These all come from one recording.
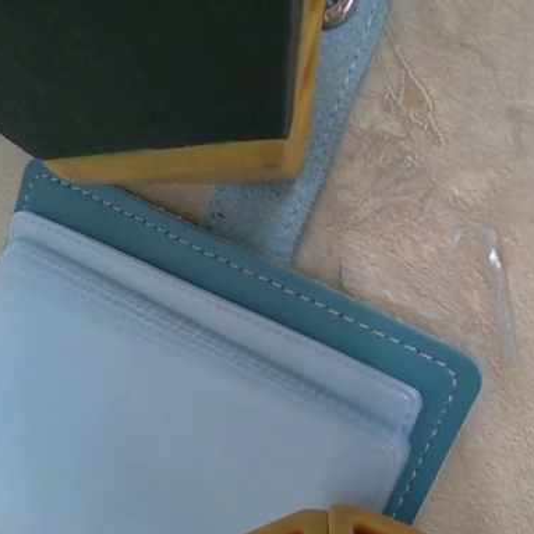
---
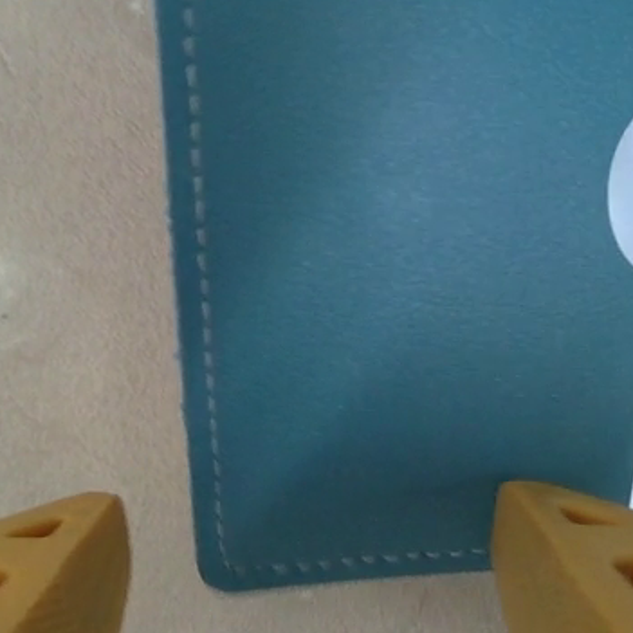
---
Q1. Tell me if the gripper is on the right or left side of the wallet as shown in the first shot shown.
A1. right

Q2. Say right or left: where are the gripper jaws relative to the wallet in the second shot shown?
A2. left

